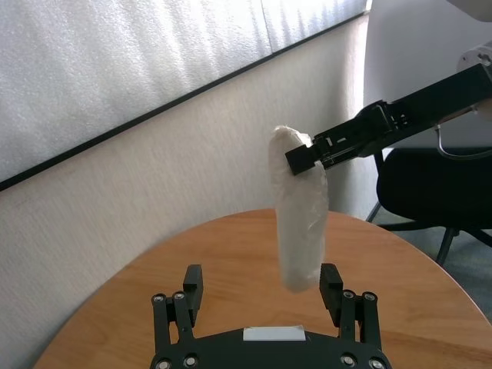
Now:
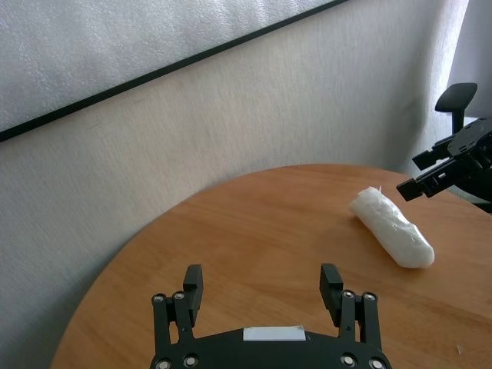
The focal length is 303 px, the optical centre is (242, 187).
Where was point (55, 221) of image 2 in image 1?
out of view
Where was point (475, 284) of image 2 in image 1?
[396, 304]
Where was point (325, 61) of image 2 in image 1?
[252, 115]
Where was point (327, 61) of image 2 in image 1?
[254, 114]
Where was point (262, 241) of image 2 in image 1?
[208, 295]
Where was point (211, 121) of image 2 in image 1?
[148, 182]
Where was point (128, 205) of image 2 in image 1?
[67, 278]
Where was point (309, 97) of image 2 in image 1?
[242, 147]
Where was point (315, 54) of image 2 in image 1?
[242, 109]
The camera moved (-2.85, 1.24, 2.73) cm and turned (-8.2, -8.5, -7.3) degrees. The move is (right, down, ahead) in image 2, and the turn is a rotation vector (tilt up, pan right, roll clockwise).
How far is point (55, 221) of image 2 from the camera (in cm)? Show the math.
Same point in image 1: out of view, so can't triangulate
Depth by eye ≈ 47.7 cm
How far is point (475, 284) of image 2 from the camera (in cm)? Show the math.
Same point in image 1: (396, 304)
Lens distortion: small
Corrected for the turn = (396, 304) rotated by (8.2, 8.5, 7.3) degrees = (433, 286)
Parallax in x = 433 − 475 = -42 px
Pixels from centre = 433 − 242 = 191 px
Depth = (focal length × move right − pixels from centre × move ahead) / parallax = (303 × (-2.85) − 191 × 2.73) / (-42) = (-863.55 − 521.43) / (-42) = -1384.98 / (-42) = 33.0 cm
